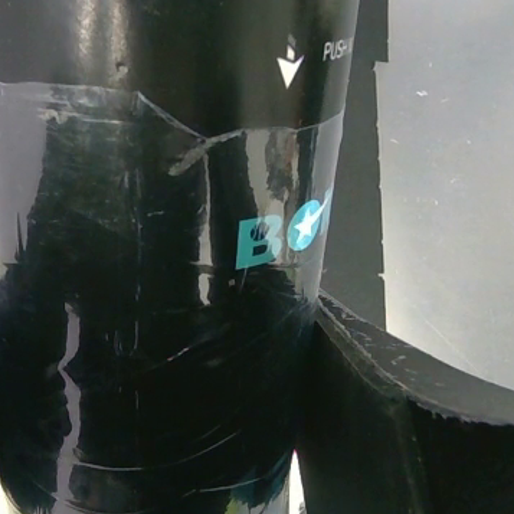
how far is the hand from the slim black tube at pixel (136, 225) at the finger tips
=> 0.077 metres
